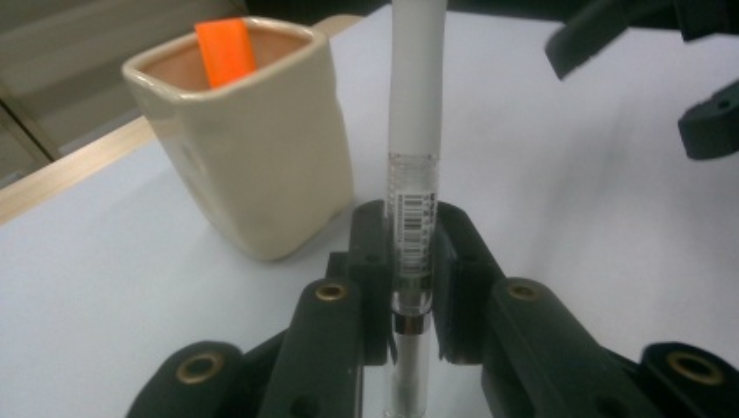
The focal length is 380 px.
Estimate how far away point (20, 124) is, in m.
1.14
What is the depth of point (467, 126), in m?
0.30
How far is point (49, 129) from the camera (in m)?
1.21
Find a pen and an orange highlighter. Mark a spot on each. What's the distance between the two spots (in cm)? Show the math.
Pen: pixel (413, 136), depth ~ 8.4 cm
Orange highlighter: pixel (223, 42), depth ~ 18.6 cm
Gap in the image plane ~ 10.5 cm
Depth gap = 18.6 - 8.4 = 10.2 cm
Straight-line distance = sqrt(gap in the image plane**2 + depth gap**2) = sqrt(10.5**2 + 10.2**2) = 14.6 cm
